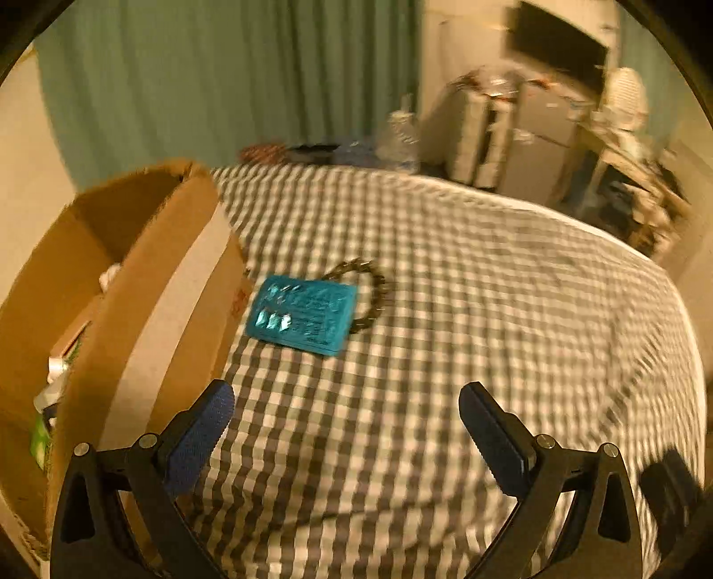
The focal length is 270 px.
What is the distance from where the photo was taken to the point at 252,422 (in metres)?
0.179

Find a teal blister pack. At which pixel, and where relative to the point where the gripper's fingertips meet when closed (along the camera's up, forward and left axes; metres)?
(303, 314), offset (0.026, 0.087, 0.033)

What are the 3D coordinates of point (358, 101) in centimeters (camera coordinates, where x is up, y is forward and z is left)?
(134.6, 146.5, -8.8)

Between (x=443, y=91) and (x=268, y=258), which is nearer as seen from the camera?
(x=268, y=258)

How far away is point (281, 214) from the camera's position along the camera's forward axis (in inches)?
11.85

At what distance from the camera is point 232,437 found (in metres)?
0.172

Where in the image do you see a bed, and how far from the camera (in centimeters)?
(446,276), 24.8 centimeters

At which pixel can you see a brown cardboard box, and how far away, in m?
(147, 312), 0.124 m

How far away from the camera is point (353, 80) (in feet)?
4.418

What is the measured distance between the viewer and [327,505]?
144 millimetres

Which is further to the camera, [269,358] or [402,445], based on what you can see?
[269,358]

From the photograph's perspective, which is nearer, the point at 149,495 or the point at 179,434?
the point at 149,495

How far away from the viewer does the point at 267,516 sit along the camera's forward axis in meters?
0.137

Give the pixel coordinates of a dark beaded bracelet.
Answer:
[374, 290]

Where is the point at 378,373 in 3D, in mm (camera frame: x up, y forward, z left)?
(-51, 200, -25)

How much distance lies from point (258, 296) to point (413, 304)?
13.5cm

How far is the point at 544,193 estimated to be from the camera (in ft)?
4.102

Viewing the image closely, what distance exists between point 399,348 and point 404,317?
0.028 meters

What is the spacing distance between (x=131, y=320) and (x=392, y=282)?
0.206 m

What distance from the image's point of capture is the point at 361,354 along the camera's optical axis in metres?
0.209

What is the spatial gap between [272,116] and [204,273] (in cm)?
175.5
